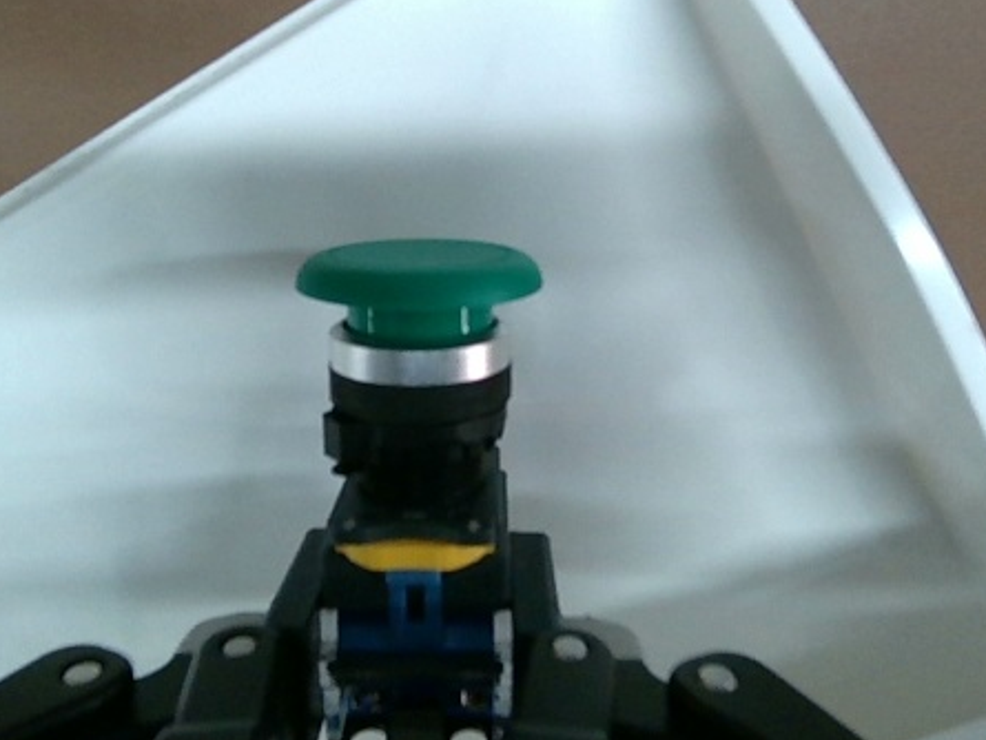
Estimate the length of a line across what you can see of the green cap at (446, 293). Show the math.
True span ≈ 3.7 cm
Opposite edges: (304, 293), (530, 293)
Span in pixels = 530 − 304 = 226 px
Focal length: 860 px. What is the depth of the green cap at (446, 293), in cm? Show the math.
Depth = focal length × true span ÷ span in pixels = 860 × 3.7 ÷ 226 = 14.1 cm
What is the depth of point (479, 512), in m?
0.13
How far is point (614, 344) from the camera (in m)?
0.24
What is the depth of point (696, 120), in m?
0.23
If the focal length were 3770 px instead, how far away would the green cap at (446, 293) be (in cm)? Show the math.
Depth = focal length × true span ÷ span in pixels = 3770 × 3.7 ÷ 226 = 61.7 cm
